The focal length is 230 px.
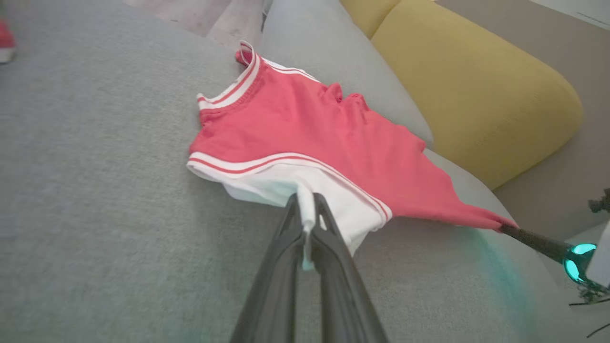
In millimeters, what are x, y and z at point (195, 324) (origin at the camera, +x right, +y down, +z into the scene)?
(-61, 80, 128)

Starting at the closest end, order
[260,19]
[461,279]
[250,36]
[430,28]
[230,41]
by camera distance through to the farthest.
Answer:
[461,279] < [430,28] < [230,41] < [250,36] < [260,19]

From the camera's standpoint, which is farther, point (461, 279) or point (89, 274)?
point (461, 279)

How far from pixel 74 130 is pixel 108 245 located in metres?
0.09

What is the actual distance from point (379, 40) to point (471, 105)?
0.87 m

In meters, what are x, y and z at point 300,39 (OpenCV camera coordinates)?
(-0.013, -0.405, 0.655)

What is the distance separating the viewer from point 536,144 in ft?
2.24

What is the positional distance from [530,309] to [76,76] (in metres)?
0.59

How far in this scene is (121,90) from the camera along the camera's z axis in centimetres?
19.0

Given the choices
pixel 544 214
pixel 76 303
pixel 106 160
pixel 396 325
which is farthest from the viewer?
pixel 544 214

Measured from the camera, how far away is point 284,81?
0.970 ft

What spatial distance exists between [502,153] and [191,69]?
0.86 m

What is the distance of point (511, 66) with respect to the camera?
665mm

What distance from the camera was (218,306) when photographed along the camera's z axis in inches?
5.42

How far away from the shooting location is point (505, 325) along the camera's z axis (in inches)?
10.41

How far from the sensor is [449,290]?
24.3cm

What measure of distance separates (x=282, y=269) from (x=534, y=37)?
1.40 m

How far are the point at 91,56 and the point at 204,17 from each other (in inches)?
53.89

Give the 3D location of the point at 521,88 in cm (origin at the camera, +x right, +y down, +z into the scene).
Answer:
(60.7, -26.3, 62.7)

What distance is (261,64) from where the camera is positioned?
0.29 m

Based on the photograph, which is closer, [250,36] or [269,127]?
[269,127]

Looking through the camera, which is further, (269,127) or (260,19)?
(260,19)

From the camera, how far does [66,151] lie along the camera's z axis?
0.464 feet
